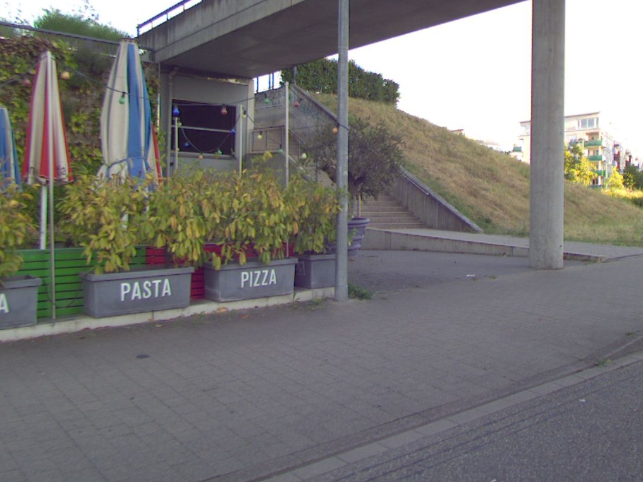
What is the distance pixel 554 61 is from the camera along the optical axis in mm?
10586

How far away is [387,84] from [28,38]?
52.7 feet

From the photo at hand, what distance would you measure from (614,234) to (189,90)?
1434 cm

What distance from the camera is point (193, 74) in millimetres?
21706

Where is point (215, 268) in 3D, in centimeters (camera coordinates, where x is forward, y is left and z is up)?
(724, 116, -29)

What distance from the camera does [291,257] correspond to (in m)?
7.56

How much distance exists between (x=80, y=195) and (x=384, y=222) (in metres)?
13.3

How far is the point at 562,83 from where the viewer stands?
10612mm

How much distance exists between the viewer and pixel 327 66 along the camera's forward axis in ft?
89.3

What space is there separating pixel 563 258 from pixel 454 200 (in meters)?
8.11

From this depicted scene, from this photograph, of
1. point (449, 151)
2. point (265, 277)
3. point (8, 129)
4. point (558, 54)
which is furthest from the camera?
point (449, 151)

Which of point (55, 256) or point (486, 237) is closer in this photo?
point (55, 256)

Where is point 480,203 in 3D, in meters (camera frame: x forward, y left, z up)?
(20.62, -5.35, 1.21)

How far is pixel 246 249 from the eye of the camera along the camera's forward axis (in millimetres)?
7723

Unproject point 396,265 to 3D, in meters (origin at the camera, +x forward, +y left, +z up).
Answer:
(11.67, -1.43, -0.44)

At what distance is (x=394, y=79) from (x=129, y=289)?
2547 centimetres

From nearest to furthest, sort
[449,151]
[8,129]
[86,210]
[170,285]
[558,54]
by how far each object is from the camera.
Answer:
[86,210]
[170,285]
[558,54]
[8,129]
[449,151]

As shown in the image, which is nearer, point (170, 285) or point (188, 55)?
point (170, 285)

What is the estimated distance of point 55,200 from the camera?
6.25m

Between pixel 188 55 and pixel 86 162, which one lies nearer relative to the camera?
pixel 86 162

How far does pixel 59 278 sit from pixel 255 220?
2.06 metres

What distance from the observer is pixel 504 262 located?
11.6 meters

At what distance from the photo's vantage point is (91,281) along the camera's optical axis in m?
6.51
